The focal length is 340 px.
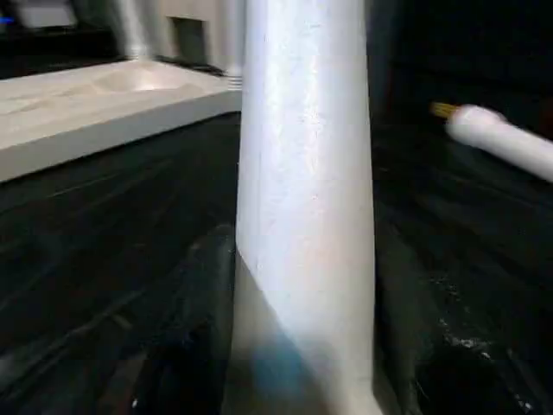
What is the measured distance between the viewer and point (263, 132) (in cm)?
9.4

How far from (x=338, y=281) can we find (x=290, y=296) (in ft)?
0.04

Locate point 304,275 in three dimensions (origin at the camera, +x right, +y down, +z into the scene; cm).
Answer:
(0.7, 1.6, 8.2)

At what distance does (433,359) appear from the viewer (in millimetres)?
64

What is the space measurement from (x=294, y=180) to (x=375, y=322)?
1.64 inches

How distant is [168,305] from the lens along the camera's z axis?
6.8cm

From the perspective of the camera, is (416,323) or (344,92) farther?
(344,92)

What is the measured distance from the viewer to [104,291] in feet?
0.76

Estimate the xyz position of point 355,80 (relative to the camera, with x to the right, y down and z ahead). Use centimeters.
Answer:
(2.3, -3.7, 9.8)

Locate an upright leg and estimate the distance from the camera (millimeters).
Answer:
(306, 190), 86 millimeters

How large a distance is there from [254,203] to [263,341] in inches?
1.37

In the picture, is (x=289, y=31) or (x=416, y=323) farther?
(x=289, y=31)

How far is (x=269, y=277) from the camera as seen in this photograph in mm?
83

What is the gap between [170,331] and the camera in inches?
2.42

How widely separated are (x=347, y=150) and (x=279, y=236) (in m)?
0.03

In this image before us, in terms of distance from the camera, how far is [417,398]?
68 mm

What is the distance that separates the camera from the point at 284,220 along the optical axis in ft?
0.28
